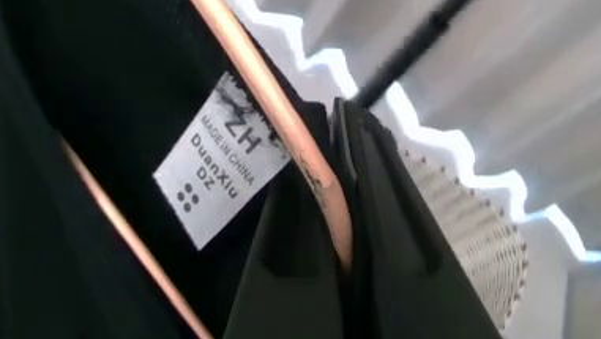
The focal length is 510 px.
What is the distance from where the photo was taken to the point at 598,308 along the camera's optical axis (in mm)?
1369

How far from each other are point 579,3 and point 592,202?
0.583 meters

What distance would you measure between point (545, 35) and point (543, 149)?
1.098 ft

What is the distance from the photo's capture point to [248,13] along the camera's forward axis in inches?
53.85

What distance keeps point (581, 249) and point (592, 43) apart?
2.224 feet

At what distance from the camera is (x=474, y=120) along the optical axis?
134.8 cm

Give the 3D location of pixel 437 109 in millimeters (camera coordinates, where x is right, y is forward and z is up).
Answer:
(370, 1374, 162)

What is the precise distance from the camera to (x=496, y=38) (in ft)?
3.774

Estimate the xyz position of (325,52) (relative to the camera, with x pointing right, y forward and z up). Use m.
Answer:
(0.071, 1.392, 0.323)

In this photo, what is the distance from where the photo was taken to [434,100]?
1.360m

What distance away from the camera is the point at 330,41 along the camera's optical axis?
1.359 m

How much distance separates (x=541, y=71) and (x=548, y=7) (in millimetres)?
167

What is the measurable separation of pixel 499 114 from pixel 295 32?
1.884ft

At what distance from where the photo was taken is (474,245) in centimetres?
89.8

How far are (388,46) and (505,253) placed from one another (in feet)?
2.067

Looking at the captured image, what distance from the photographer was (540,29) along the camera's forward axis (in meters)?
1.081

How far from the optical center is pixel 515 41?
1.131 m

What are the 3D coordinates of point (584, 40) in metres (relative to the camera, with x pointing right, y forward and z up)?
(0.594, 1.054, 0.270)
